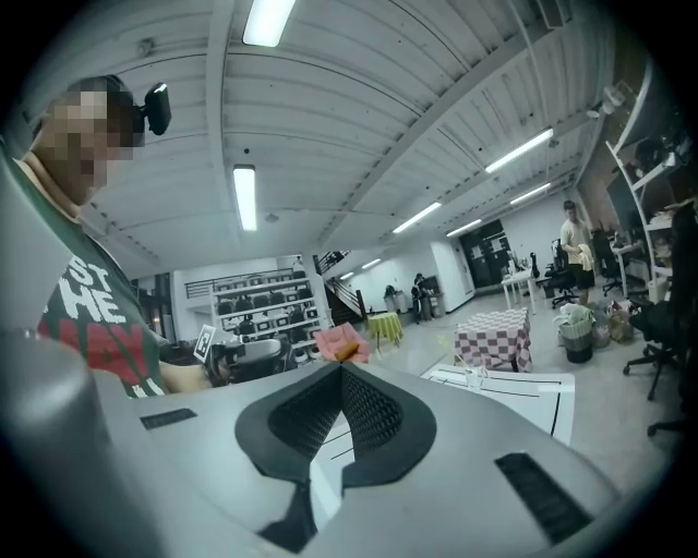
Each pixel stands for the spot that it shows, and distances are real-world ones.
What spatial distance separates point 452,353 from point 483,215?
4.565 metres

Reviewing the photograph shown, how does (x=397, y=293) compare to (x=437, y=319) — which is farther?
(x=397, y=293)

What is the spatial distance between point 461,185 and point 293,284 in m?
4.228

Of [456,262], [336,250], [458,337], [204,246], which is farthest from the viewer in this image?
[456,262]

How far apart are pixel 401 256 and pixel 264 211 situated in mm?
4687

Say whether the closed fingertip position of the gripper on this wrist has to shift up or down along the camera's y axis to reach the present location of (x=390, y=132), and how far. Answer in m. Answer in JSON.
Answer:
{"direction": "up", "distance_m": 1.783}

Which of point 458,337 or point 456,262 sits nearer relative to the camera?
point 458,337

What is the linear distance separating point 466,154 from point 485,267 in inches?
201.39

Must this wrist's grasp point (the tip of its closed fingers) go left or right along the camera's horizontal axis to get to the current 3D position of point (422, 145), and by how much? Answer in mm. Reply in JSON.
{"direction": "right", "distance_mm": 1037}

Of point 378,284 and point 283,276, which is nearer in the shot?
point 283,276

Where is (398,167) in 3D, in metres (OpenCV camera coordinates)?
(0.789, -1.698, 2.167)

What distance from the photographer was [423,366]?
7.212 feet

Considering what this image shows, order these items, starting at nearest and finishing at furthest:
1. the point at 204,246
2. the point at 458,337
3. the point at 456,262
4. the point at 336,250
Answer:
1. the point at 458,337
2. the point at 204,246
3. the point at 336,250
4. the point at 456,262

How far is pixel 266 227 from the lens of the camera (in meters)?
2.953

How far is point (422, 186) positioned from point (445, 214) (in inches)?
82.83

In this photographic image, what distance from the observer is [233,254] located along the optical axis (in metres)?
3.502

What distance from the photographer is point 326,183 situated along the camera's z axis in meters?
2.257

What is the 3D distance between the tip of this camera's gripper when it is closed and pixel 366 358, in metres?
2.253

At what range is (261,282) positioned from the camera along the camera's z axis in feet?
10.124

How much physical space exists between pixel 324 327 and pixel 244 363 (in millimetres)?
3549

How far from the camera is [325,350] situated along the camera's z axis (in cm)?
224.9

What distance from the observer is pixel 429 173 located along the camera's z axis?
2.404 m

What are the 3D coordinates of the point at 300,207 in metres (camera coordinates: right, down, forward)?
(-0.809, -1.244, 2.691)

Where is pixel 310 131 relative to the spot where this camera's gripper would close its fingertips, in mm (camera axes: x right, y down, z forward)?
(-372, -1587, 1246)

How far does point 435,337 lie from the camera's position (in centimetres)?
324.6

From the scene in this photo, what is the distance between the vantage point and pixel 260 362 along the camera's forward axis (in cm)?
22.4

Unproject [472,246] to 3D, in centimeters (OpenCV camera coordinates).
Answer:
(503.5, -127.5, 558.9)
